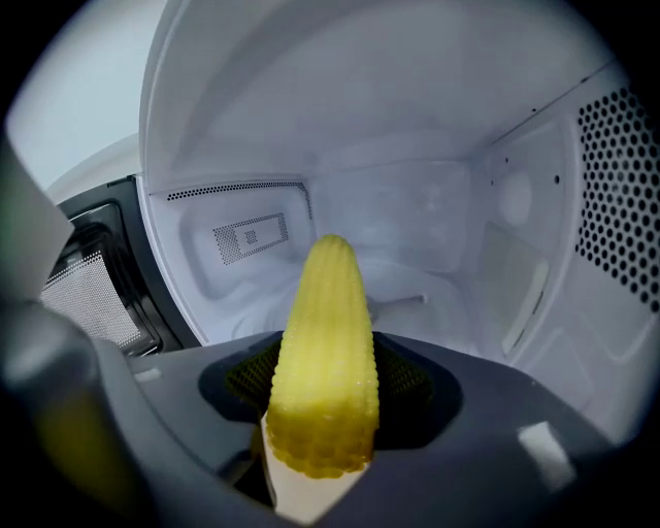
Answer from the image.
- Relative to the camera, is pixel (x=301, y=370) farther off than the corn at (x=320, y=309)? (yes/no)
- no
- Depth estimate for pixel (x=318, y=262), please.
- 10 cm
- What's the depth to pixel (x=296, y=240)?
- 32 cm
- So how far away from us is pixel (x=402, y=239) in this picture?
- 26 cm
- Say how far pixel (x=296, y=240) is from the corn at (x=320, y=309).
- 25 cm
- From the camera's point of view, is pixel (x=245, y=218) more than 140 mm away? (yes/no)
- yes
